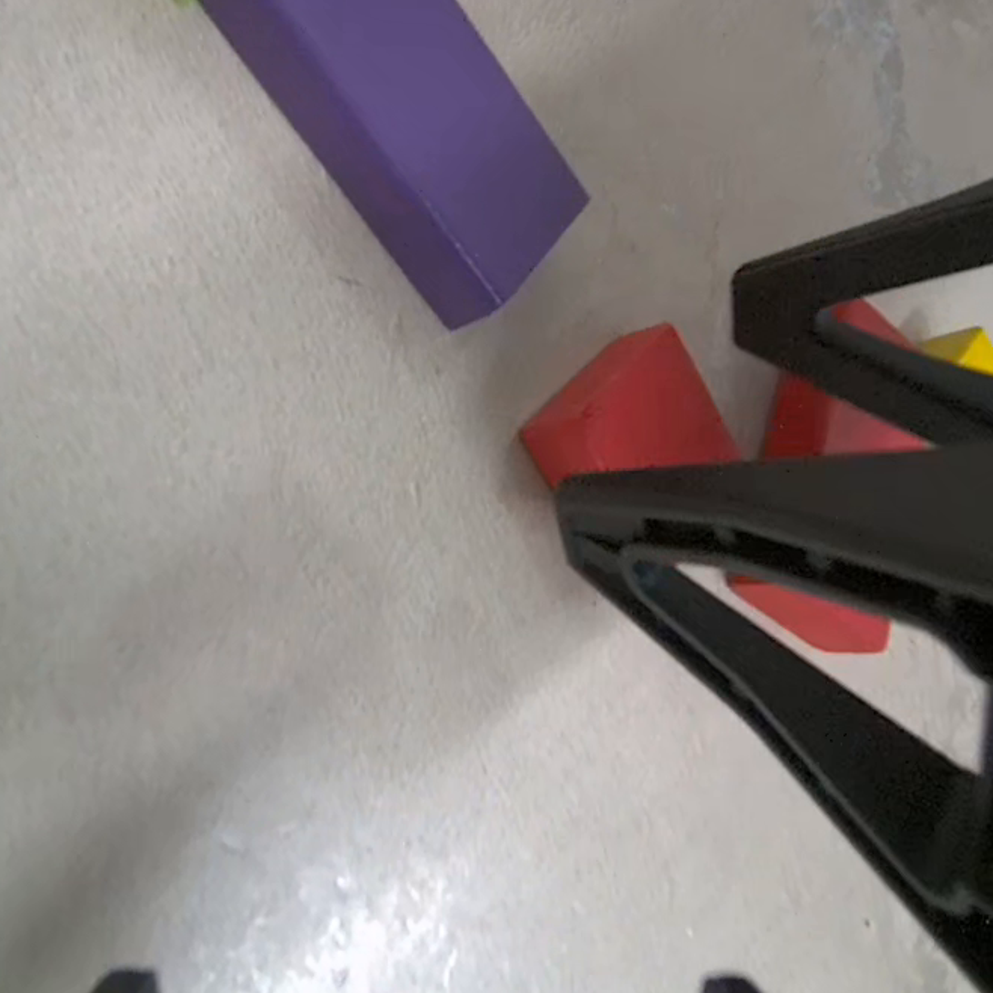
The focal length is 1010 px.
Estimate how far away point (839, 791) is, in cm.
13.4
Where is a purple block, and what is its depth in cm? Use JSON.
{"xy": [331, 5], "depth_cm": 14.5}
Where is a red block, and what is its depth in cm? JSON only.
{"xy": [633, 414], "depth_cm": 16.6}
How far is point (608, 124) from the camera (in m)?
0.194
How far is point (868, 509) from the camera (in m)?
0.114
